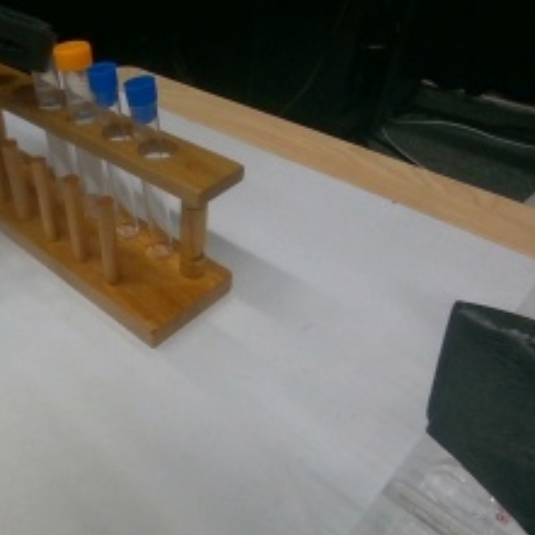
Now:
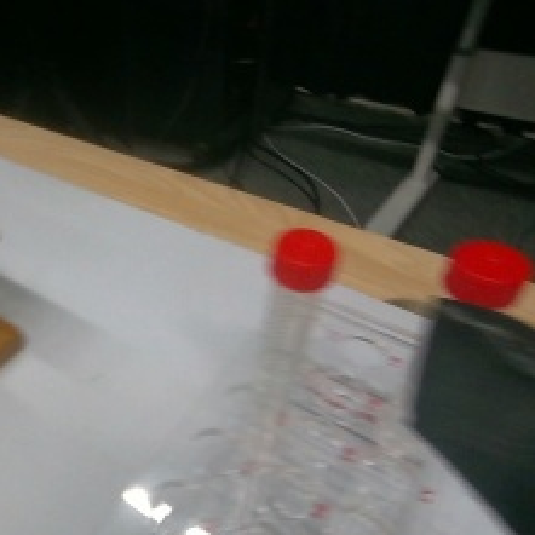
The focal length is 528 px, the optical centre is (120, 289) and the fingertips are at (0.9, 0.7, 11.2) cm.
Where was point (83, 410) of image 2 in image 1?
[298, 355]
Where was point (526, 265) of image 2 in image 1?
out of view
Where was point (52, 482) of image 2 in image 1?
[276, 418]
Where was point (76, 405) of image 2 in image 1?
[290, 350]
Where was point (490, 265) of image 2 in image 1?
out of view
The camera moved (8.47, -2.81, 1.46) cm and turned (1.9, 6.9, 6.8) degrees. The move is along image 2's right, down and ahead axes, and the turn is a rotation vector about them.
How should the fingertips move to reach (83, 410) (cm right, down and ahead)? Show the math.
Match in image 1: (298, 355)
Lens distortion: small
Without the rotation = (298, 355) rotated by (-1.9, -6.9, -6.8) degrees = (238, 353)
Shift in x = 238 - 83 = 155 px
Pixels from centre = 238 - 120 = 118 px
Depth = (focal length * move right - pixels from centre * move ahead) / shift = (528 * 8.47 - 118 * 1.46) / 155 = (4472.16 - 172.28) / 155 = 4299.88 / 155 = 27.7 cm
Right of the camera = (x - centre x) * depth / focal length = (83 - 120) * 27.7 / 528 = -1.9 cm
Down from the camera = (y - centre y) * depth / focal length = (410 - 289) * 27.7 / 528 = 6.3 cm
From the fingertips = (right, down, depth) - fingertips = (-1.9, 6.3, 27.7) - (0.9, 0.7, 11.2) = (-2.8, 5.6, 16.5) cm
Between the fingers? no
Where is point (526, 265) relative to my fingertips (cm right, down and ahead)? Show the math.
Match in image 1: out of view, so can't triangulate
Depth by eye: about 15.2 cm
Right of the camera = (x - centre x) * depth / focal length = (526 - 120) * 15.2 / 528 = 11.7 cm
Down from the camera = (y - centre y) * depth / focal length = (265 - 289) * 15.2 / 528 = -0.7 cm
From the fingertips = (right, down, depth) - fingertips = (11.7, -0.7, 15.2) - (0.9, 0.7, 11.2) = (10.8, -1.4, 4.0) cm
Between the fingers? no
